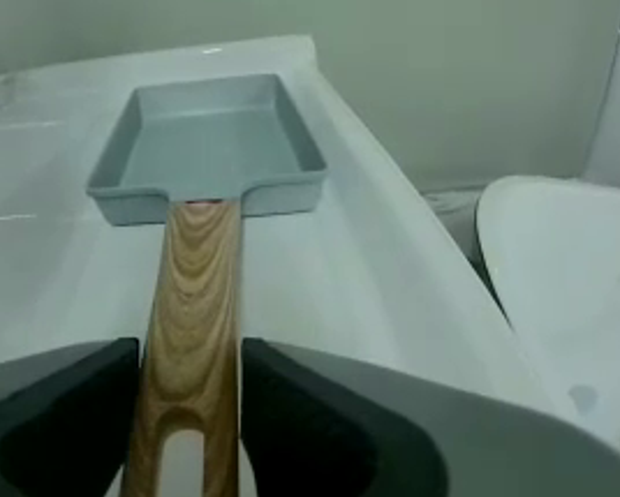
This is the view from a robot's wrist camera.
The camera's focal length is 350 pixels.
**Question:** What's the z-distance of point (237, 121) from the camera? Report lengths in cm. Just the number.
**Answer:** 34.3

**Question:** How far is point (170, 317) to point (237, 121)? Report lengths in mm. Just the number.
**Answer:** 274

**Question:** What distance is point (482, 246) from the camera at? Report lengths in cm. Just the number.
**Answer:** 40.5

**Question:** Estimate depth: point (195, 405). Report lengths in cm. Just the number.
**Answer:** 10.7

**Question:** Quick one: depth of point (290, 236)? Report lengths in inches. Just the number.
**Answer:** 9.5

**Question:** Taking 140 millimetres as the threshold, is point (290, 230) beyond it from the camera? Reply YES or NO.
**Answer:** YES

